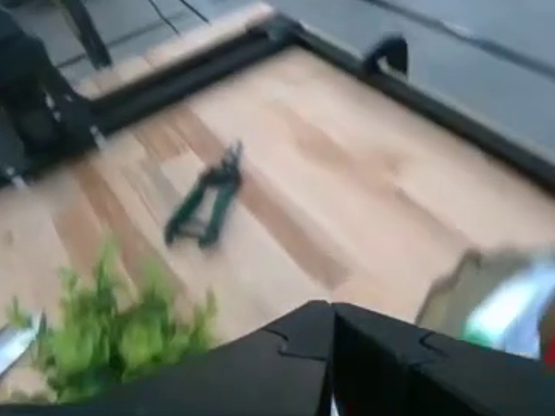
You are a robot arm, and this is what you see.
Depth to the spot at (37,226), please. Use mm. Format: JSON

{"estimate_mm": 551}

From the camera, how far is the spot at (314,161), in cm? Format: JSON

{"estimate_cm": 55.1}

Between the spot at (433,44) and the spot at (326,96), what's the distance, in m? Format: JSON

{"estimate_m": 1.973}

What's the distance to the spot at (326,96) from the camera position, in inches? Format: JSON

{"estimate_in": 25.1}

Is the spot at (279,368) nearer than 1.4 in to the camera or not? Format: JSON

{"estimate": false}

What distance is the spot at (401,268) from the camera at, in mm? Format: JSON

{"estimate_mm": 431}

